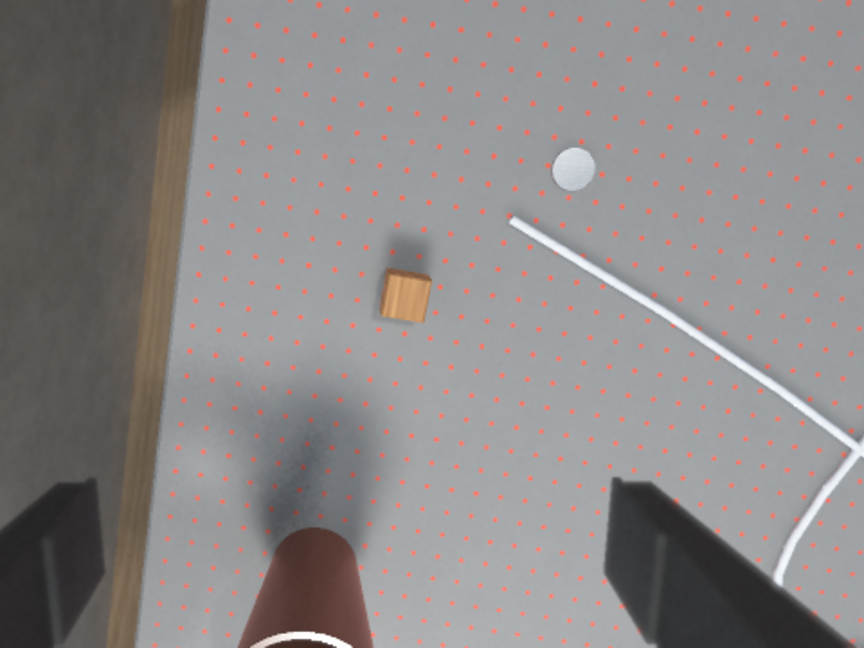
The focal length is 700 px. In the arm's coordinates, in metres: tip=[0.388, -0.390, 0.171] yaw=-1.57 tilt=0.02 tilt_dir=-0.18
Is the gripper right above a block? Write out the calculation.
Block: pixel (405, 296)
Where the gripper would land: (351, 272)
Error right in the image ≈ 0.026 m
Error up in the image ≈ -0.008 m
Image right, in the arm's axes = (cos(yaw), sin(yaw)) = (cos(-1.57), sin(-1.57)) = (0.001, -1.000)
Image up, in the arm's axes = (-sin(yaw), cos(yaw)) = (1.000, 0.001)
Move = error right * image right + error up * image up = 0.026 * (0.001, -1.000) + (-0.008) * (1.000, 0.001) = (-0.008, -0.026) m
Goal = tip + move = (0.388, -0.390) + (-0.008, -0.026) = (0.380, -0.416) m
Length of the move = sqrt((-0.008)^2 + (-0.026)^2) = 0.027 m
Lined up (within 0.02 m)? 0.027 >= 0.02, so no
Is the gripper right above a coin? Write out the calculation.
Coin: pixel (573, 170)
Where the gripper would land: (351, 272)
Error right in the image ≈ 0.105 m
Error up in the image ≈ 0.049 m
Image right, in the arm's axes = (cos(yaw), sin(yaw)) = (cos(-1.57), sin(-1.57)) = (0.001, -1.000)
Image up, in the arm's axes = (-sin(yaw), cos(yaw)) = (1.000, 0.001)
Move = error right * image right + error up * image up = 0.105 * (0.001, -1.000) + 0.049 * (1.000, 0.001) = (0.049, -0.105) m
Goal = tip + move = (0.388, -0.390) + (0.049, -0.105) = (0.437, -0.495) m
Length of the move = sqrt(0.049^2 + (-0.105)^2) = 0.116 m
Lined up (within 0.02 m)? 0.116 >= 0.02, so no
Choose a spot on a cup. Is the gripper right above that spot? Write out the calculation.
Cup: pixel (310, 596)
Where the gripper would land: (351, 272)
Error right in the image ≈ -0.017 m
Error up in the image ≈ -0.129 m
Image right, in the arm's axes = (cos(yaw), sin(yaw)) = (cos(-1.57), sin(-1.57)) = (0.001, -1.000)
Image up, in the arm's axes = (-sin(yaw), cos(yaw)) = (1.000, 0.001)
Move = error right * image right + error up * image up = -0.017 * (0.001, -1.000) + (-0.129) * (1.000, 0.001) = (-0.129, 0.017) m
Goal = tip + move = (0.388, -0.390) + (-0.129, 0.017) = (0.259, -0.373) m
Length of the move = sqrt((-0.129)^2 + 0.017^2) = 0.130 m
Lined up (within 0.02 m)? 0.130 >= 0.02, so no
